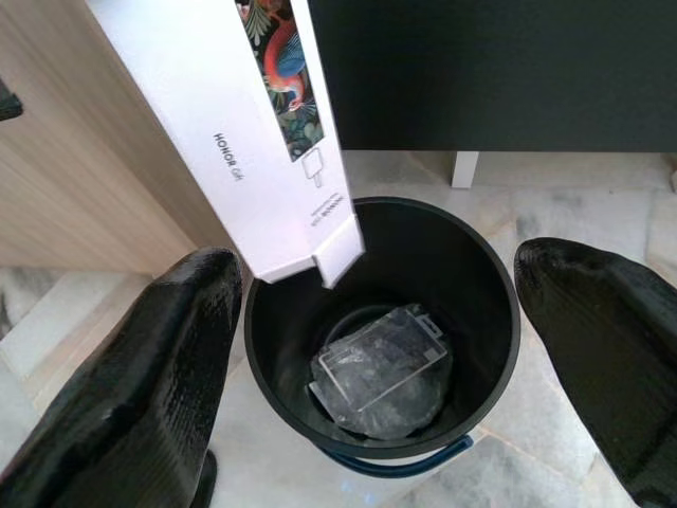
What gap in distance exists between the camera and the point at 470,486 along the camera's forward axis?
59.4 centimetres

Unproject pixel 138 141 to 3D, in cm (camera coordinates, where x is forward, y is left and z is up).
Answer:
(47.6, 21.9, 11.7)

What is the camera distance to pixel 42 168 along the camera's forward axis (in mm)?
488

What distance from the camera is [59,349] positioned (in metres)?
0.785

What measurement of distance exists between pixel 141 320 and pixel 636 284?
0.077 metres

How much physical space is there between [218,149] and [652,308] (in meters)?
0.244

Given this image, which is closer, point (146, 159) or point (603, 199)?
point (146, 159)

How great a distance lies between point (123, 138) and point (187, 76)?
27.2 cm

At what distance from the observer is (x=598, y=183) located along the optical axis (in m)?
0.799

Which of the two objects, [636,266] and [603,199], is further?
[603,199]

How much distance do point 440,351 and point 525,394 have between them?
0.454ft

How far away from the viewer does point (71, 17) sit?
38.6cm

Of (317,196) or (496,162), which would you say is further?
(496,162)

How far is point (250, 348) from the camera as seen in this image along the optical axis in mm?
432

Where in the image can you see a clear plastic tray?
(383, 365)

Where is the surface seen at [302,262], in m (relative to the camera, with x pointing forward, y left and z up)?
(0.385, 0.029, -0.015)

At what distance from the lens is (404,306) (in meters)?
0.700

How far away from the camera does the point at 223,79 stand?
0.240 m
